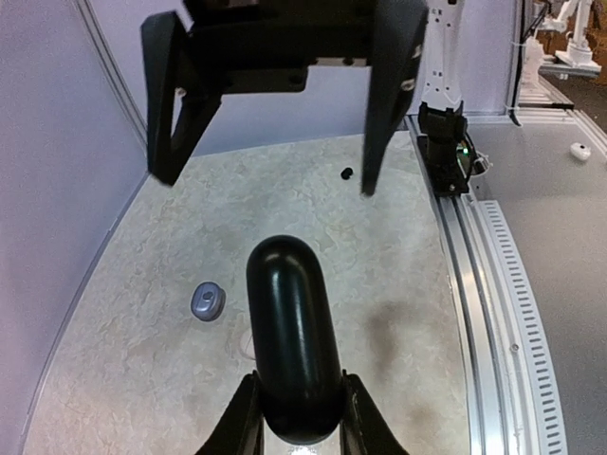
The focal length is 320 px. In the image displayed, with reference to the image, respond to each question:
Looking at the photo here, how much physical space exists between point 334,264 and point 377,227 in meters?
0.102

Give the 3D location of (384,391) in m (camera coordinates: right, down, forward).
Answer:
(0.103, 0.207, 0.353)

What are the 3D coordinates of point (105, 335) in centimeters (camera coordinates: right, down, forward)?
(-35.3, 20.3, 48.9)

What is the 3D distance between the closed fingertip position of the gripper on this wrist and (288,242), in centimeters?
4.7

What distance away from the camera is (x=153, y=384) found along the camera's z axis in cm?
41.2

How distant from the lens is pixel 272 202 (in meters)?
0.642

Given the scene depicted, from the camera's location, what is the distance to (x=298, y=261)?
91 mm

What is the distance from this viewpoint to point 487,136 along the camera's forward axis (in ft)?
2.145

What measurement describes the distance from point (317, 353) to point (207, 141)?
89.3 centimetres

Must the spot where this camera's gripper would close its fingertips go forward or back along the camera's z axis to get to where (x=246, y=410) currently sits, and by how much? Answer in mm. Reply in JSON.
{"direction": "back", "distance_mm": 22}

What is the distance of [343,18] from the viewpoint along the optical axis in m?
0.122

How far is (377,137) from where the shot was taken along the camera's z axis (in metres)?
0.106

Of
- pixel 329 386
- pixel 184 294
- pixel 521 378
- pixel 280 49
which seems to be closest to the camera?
pixel 329 386

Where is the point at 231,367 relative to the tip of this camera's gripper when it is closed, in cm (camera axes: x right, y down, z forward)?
(-9.6, 14.9, 32.2)

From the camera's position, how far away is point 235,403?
74mm

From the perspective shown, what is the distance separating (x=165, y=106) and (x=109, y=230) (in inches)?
28.71

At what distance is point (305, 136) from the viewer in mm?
841

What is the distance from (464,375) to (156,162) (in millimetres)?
403

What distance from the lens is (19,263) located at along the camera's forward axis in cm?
45.6

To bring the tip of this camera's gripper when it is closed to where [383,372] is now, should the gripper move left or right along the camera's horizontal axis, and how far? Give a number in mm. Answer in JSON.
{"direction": "right", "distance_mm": 104}

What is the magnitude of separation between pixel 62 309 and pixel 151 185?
0.398 metres

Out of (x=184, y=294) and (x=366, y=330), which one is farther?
(x=184, y=294)

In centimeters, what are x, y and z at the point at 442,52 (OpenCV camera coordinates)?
(21.8, -26.2, 41.7)

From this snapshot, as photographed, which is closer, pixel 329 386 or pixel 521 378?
pixel 329 386

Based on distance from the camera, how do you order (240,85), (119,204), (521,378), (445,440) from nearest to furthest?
(240,85) → (445,440) → (521,378) → (119,204)

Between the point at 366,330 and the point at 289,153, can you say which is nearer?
the point at 366,330

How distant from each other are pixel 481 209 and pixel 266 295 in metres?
0.542
